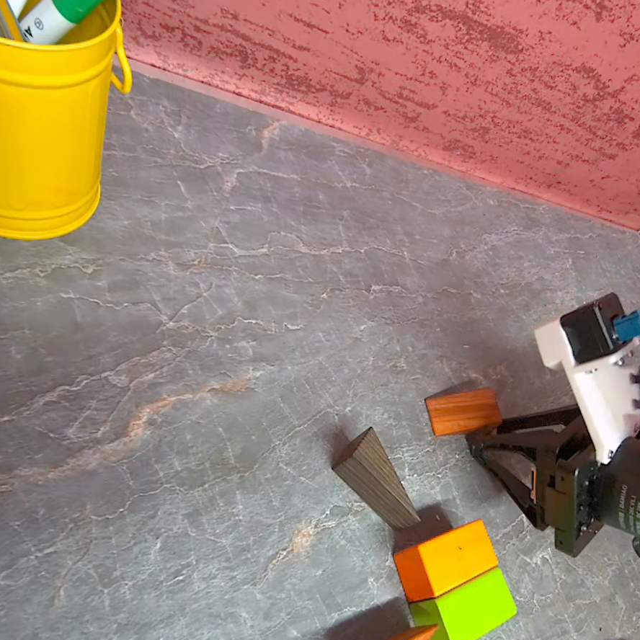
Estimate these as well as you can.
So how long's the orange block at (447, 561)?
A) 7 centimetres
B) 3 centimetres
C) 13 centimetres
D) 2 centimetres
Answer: A) 7 centimetres
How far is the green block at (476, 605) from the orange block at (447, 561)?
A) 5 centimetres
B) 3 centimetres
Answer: B) 3 centimetres
